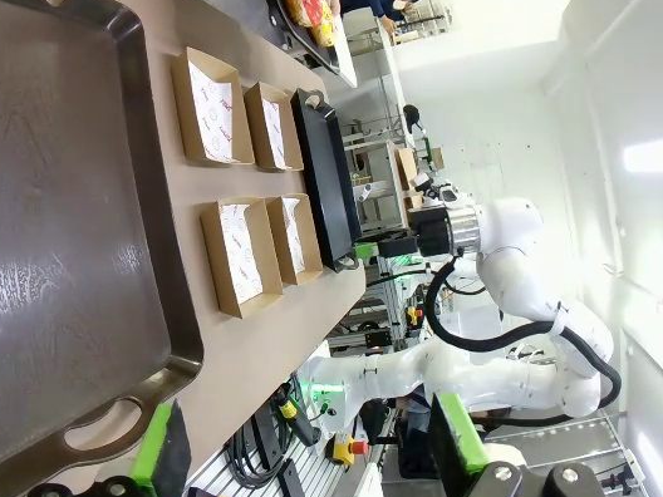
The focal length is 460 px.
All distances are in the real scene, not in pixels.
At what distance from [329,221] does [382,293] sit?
1.670m

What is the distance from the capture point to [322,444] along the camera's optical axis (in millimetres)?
1097

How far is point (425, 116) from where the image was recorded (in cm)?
444.0

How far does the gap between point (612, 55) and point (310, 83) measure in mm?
3040

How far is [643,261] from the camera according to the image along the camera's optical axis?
3007 mm

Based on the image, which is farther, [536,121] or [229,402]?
[536,121]

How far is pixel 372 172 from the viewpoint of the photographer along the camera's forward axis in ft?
9.664

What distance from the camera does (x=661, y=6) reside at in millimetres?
1950

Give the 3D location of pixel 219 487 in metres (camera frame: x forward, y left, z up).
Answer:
(0.673, 0.187, -0.400)

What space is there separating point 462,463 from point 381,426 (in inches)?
122.62

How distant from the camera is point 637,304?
319.5 cm

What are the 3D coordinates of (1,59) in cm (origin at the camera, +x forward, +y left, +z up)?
(26.6, 25.5, 15.0)

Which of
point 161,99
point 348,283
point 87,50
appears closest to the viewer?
point 87,50

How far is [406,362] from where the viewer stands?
1077 millimetres

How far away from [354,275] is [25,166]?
0.902m

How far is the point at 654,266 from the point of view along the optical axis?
9.297 ft

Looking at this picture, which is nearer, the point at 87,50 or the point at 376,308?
the point at 87,50

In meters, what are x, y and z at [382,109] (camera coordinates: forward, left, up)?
(3.958, -0.460, 1.250)

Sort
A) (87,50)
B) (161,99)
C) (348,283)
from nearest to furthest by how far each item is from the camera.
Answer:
1. (87,50)
2. (161,99)
3. (348,283)

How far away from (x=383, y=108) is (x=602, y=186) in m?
2.116

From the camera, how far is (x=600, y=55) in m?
3.031

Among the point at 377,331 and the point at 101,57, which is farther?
the point at 377,331

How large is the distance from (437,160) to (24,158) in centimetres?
440.7
